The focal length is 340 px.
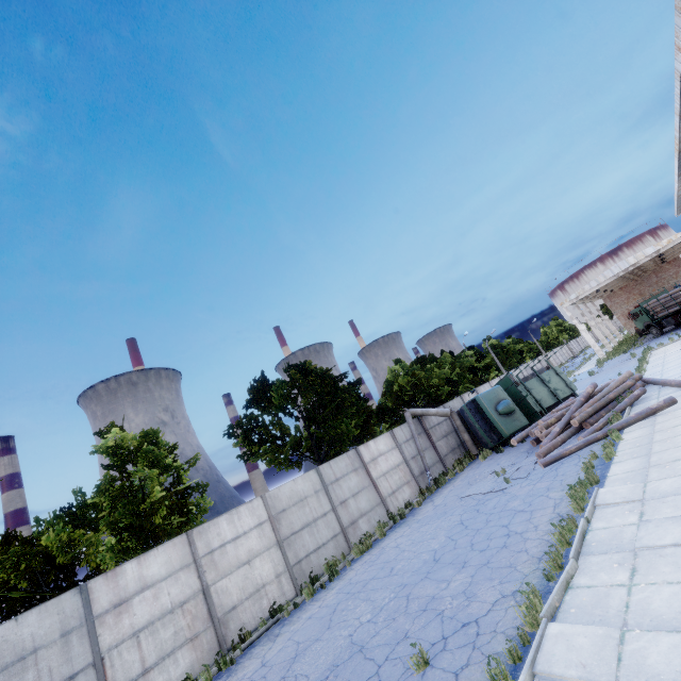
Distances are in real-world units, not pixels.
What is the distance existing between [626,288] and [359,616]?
65.6m

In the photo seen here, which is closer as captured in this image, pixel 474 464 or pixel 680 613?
pixel 680 613

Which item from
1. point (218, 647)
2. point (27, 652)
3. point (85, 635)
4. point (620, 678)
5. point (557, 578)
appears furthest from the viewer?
point (218, 647)

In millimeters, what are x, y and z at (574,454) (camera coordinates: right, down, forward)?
(8767, 4294, 12781)

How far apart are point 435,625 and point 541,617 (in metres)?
2.28

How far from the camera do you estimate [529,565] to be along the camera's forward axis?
7.24 meters

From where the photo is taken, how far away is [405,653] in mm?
6406

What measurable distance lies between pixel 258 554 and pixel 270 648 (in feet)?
10.7

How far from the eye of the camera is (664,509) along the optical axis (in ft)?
22.5

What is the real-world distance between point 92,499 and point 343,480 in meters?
10.0

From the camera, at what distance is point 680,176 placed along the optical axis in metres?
15.4

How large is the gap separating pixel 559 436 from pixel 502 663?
39.8ft

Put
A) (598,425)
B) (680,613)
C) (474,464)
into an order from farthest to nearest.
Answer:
(474,464) → (598,425) → (680,613)

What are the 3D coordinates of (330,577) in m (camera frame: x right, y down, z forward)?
(-0.36, 8.48, 12.20)

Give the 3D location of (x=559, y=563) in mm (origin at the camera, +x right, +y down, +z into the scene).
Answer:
(4207, 4289, 6551)

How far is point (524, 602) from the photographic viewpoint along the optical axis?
18.6ft

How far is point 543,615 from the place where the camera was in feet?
17.8

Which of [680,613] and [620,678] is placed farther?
[680,613]

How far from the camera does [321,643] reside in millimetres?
8312

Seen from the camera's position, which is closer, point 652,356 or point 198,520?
point 198,520

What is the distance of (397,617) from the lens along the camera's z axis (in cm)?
777

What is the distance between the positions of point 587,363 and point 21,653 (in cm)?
5831

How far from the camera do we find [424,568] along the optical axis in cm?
957
